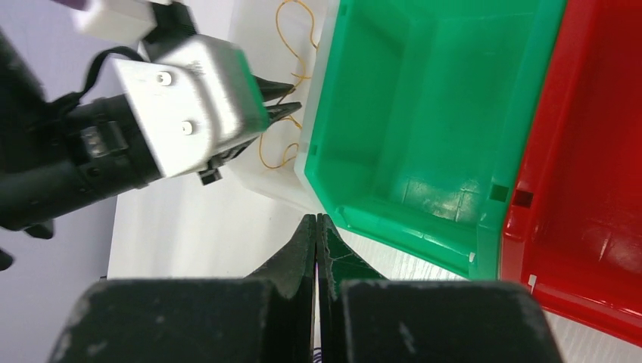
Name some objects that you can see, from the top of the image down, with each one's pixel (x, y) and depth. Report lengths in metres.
1. white plastic bin: [253, 24], 0.286 m
2. green plastic bin: [425, 114], 0.244 m
3. red plastic bin: [572, 234], 0.187 m

